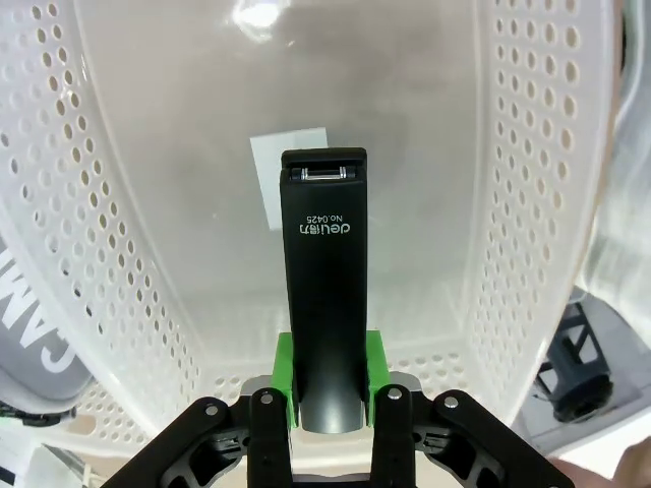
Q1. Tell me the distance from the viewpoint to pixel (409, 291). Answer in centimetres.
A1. 21.8 centimetres

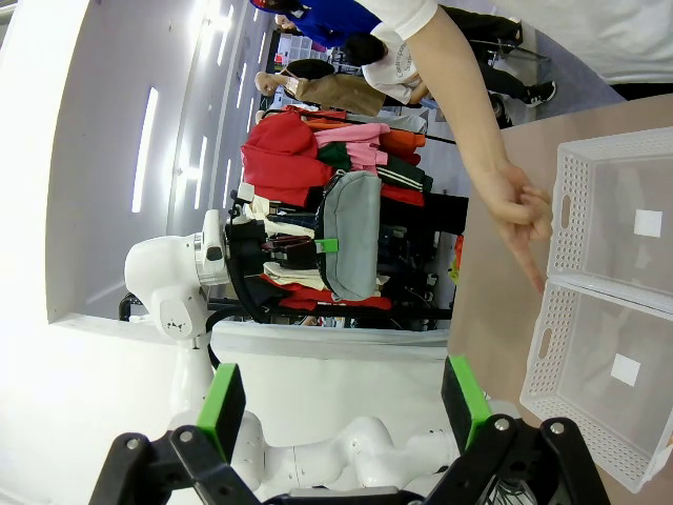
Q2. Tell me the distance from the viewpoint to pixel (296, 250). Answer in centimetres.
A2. 58.7 centimetres

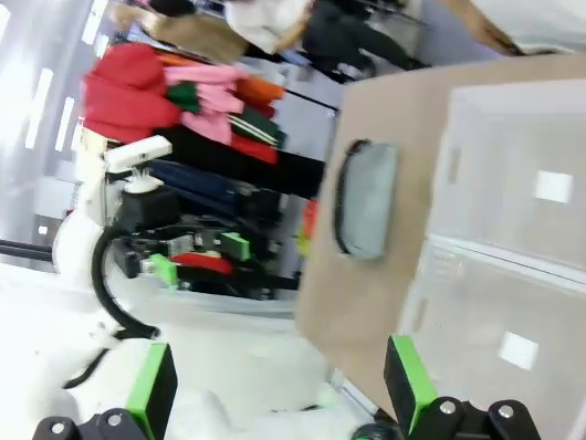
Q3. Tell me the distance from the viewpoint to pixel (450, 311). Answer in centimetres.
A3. 54.4 centimetres

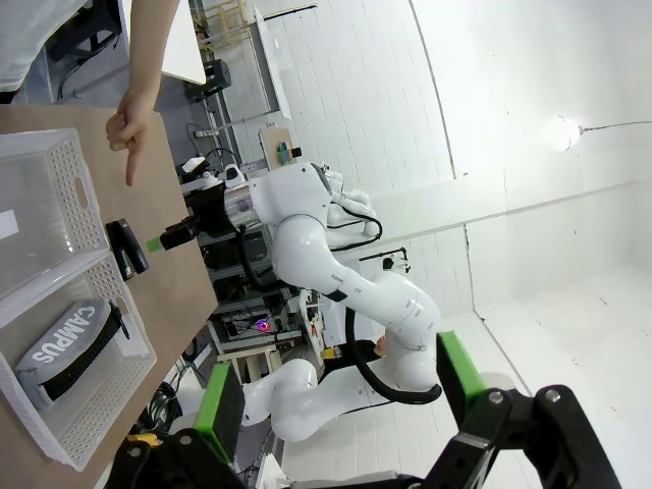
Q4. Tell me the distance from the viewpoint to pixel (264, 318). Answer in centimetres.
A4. 291.3 centimetres

